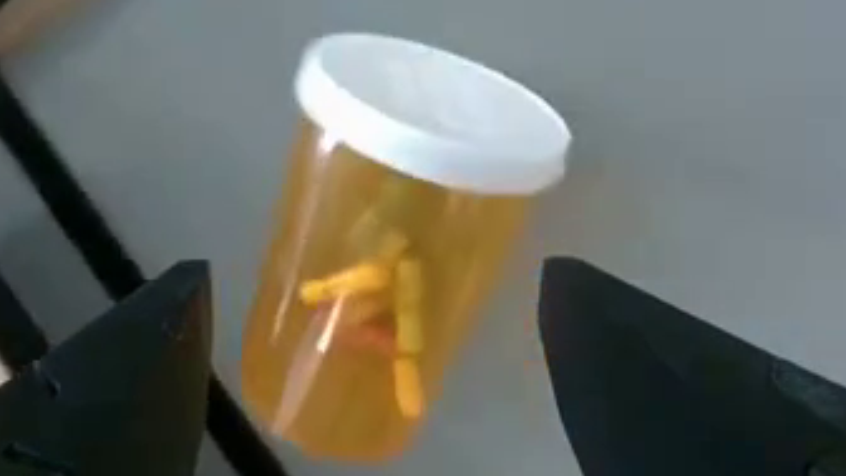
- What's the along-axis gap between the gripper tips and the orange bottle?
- Estimated 0.6 inches.
